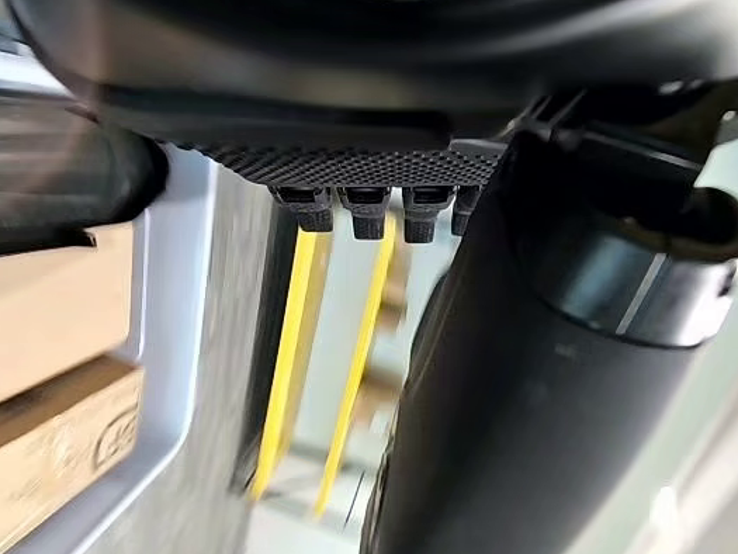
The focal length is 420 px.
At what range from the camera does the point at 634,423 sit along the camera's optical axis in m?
0.06

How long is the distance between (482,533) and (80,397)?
1.965 ft

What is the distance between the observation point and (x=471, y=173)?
0.283 feet

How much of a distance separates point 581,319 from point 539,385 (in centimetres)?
1.3

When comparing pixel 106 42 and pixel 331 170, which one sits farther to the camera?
pixel 331 170

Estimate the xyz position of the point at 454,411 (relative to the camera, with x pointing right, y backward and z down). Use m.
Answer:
(0.015, -0.072, 0.023)

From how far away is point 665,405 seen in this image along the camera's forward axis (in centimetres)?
6.2

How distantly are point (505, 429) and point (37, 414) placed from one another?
0.59 meters

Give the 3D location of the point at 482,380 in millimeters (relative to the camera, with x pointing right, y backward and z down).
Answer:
(18, -66, 16)

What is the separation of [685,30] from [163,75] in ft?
0.19

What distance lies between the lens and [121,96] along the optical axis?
5.8 centimetres

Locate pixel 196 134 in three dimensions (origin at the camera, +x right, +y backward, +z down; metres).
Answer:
(-0.025, -0.064, -0.021)

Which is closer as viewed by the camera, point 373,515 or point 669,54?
point 669,54

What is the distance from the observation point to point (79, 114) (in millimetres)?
442

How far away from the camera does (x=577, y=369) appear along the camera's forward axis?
0.193 feet

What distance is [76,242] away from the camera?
49.7 centimetres

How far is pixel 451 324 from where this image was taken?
0.07 metres

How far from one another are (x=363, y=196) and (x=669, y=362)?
0.09m

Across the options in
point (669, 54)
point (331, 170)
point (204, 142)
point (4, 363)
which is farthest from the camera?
point (4, 363)

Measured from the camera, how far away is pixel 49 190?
0.44 metres

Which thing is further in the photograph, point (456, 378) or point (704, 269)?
point (456, 378)

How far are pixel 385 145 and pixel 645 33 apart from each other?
0.03m

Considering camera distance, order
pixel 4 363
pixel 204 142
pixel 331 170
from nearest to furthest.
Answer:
pixel 204 142, pixel 331 170, pixel 4 363
